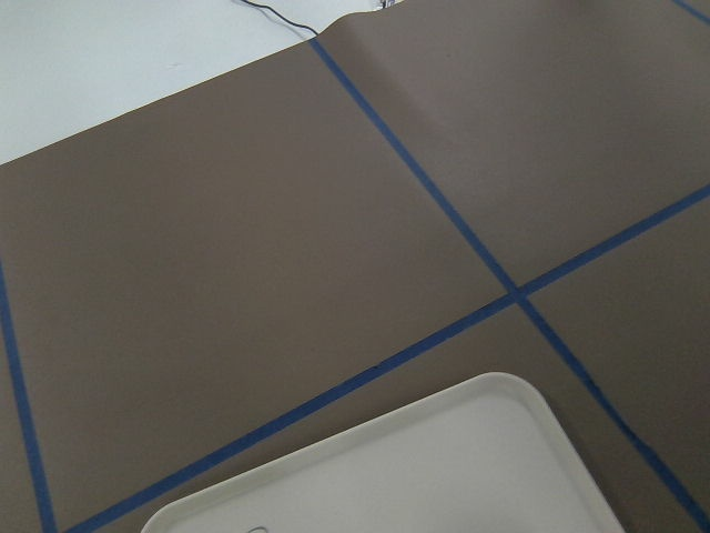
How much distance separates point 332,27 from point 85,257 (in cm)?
37.4

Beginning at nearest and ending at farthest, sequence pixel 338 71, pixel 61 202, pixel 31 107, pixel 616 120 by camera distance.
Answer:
1. pixel 616 120
2. pixel 61 202
3. pixel 338 71
4. pixel 31 107

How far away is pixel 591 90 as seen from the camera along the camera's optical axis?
507 millimetres

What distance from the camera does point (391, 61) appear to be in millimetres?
564

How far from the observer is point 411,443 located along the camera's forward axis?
1.173 feet

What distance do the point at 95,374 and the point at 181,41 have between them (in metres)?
0.595

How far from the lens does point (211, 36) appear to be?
2.646ft

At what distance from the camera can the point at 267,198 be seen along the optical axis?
0.487 metres

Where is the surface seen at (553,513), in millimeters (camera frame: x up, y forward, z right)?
(-154, 325, 124)

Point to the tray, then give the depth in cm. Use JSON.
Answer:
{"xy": [444, 466], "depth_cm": 34.7}

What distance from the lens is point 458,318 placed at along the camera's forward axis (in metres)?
0.402

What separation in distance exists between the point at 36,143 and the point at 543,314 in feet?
2.333

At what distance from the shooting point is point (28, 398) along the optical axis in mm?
413

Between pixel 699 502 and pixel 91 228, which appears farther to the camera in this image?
pixel 91 228

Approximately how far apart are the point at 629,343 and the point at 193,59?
0.709 m

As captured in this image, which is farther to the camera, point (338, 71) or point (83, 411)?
point (338, 71)

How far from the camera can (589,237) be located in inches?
16.72

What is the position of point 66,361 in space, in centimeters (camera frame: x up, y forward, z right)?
(-7.6, 42.6, -23.9)
